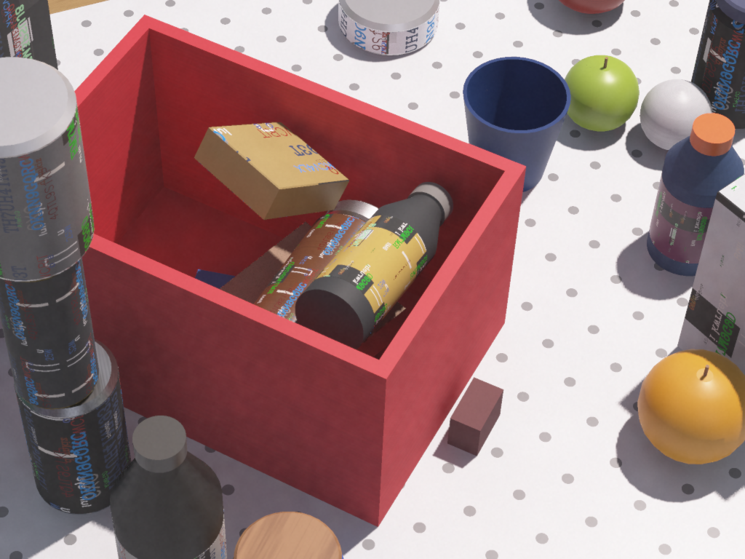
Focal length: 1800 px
Q: Depth to the block located at <475, 416>, please. I need it in feet. A rough figure will do.
A: approx. 4 ft
Q: does the bottle located at <691, 193> sit closer to the lens than the can located at <50, 338> does
A: no
Q: Depth estimate for the box located at <271, 169>, please. I need it in feet. A rough figure will do.
A: approx. 4 ft
Q: Say which is more distant from the camera: the point at <62, 426> or the point at <168, 141>.
A: the point at <168, 141>
Q: Distance between the bottle located at <691, 193> and the box located at <271, 169> please
I need it in feet. A rough figure will do.
A: approx. 1 ft
